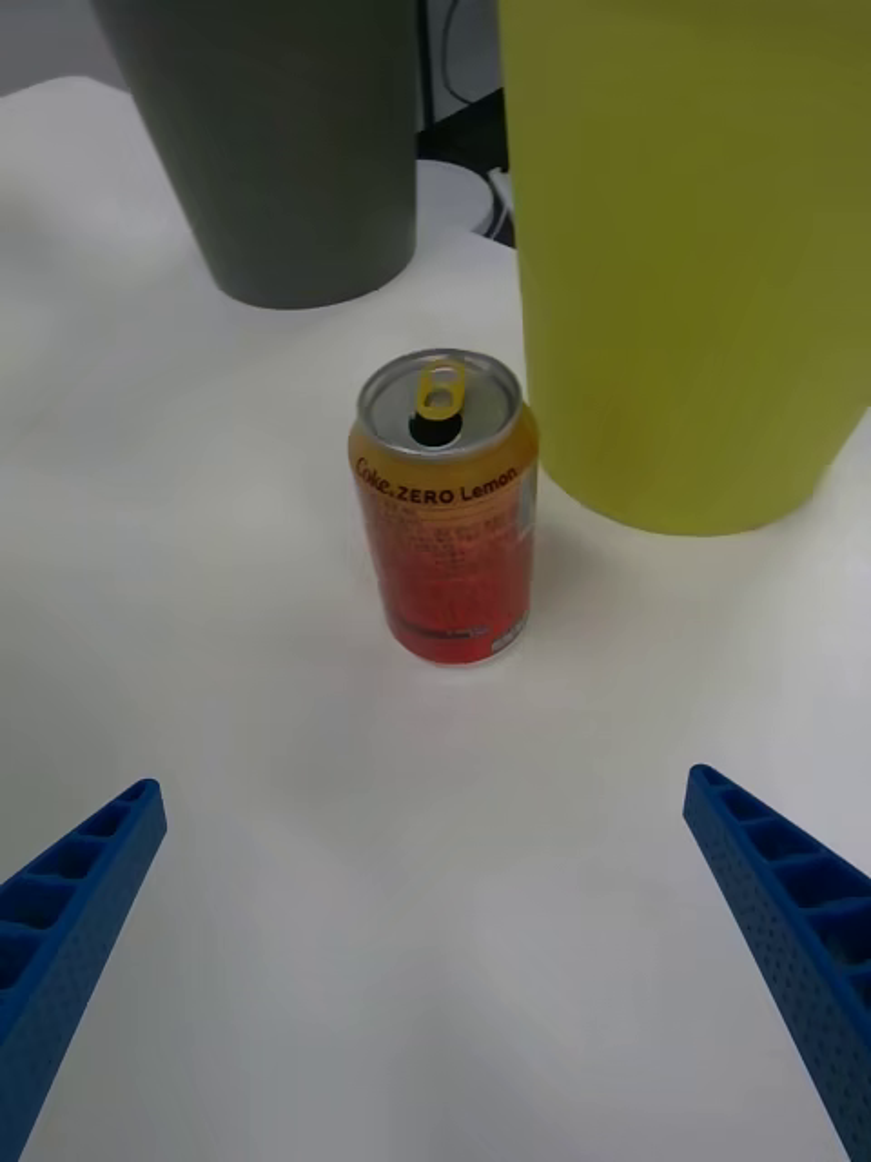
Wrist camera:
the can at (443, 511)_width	6.0 cm.
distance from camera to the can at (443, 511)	22.7 cm.
